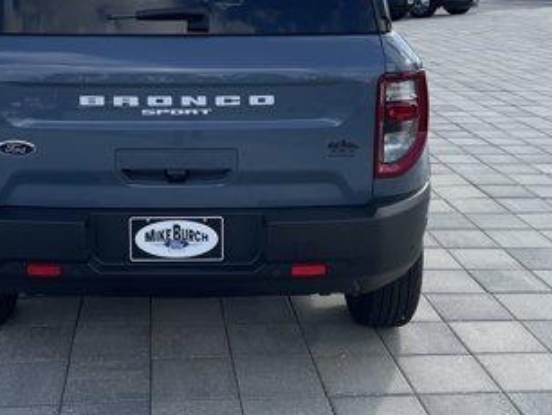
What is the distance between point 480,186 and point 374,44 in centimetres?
388

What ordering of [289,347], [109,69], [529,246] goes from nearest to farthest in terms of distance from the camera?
[109,69] < [289,347] < [529,246]

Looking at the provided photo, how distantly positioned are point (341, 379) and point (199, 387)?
595mm

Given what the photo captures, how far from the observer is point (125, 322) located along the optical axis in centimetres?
433

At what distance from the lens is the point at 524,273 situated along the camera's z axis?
516cm

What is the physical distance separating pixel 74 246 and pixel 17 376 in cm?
85

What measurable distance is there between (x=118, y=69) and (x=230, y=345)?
1.54 m

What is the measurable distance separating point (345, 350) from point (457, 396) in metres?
0.56

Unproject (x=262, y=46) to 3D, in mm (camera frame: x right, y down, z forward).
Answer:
(-48, -581, 3216)

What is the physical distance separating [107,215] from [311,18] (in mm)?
1042

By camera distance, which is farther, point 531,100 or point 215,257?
point 531,100

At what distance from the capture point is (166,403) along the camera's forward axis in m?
3.60

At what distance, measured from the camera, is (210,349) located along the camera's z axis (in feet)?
13.4

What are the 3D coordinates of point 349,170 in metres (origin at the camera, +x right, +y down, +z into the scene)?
(0.27, -0.14, 3.33)

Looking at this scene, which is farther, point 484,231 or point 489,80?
point 489,80

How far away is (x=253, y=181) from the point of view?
3257 millimetres

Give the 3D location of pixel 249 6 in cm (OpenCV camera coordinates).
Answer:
(-10, -75, 329)

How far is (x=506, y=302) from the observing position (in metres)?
4.74

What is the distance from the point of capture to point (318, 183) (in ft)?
10.9

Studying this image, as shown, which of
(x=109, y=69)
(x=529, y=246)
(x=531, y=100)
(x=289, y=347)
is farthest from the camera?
(x=531, y=100)

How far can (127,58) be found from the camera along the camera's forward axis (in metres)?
3.14

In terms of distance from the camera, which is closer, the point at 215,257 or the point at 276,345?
the point at 215,257

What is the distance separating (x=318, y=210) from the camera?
10.9ft
